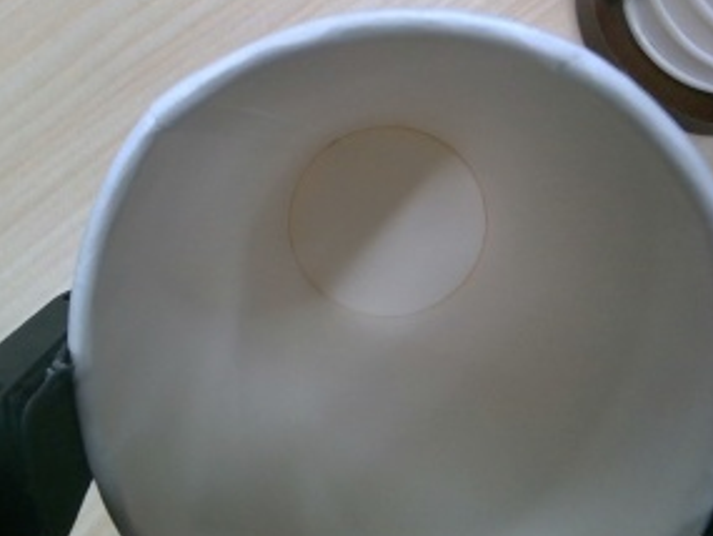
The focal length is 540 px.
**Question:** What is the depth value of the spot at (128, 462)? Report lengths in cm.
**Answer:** Roughly 7.1 cm from the viewpoint.

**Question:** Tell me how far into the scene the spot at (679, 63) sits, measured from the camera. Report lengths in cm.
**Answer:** Maybe 19.8 cm.

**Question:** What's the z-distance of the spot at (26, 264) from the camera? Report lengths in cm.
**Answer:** Around 19.0 cm.

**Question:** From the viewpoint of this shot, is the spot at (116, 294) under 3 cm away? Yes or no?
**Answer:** no

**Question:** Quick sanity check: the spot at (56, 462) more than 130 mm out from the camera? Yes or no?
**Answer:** no

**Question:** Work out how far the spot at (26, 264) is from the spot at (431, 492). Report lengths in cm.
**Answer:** Looks like 17.3 cm.

